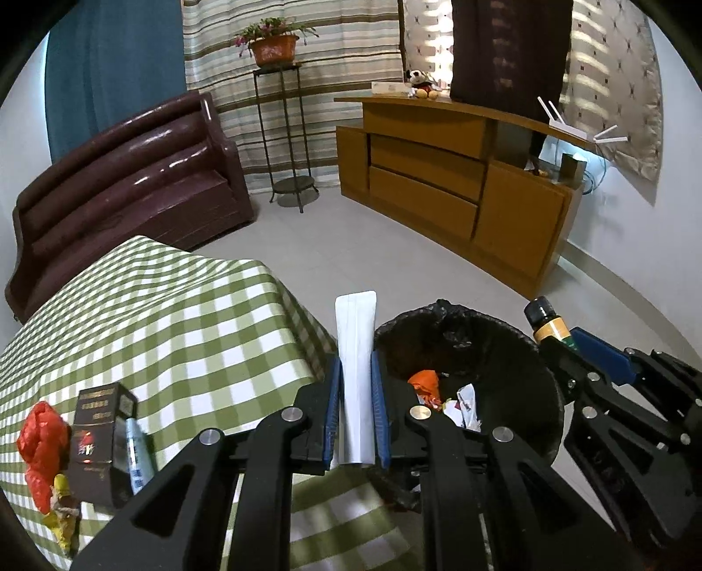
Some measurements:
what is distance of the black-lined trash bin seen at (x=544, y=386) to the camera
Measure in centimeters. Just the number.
21.2
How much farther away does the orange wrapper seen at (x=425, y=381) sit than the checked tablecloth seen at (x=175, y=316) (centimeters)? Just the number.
13.8
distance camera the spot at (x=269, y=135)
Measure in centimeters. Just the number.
154.7
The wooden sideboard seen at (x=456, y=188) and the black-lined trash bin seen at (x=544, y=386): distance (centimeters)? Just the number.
97.3
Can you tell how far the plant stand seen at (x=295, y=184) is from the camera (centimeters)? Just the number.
156.3
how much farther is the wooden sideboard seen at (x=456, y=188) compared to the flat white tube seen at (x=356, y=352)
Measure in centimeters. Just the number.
87.0
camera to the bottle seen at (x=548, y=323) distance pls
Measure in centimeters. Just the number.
13.0
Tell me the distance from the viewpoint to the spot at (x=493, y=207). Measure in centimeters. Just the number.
88.7
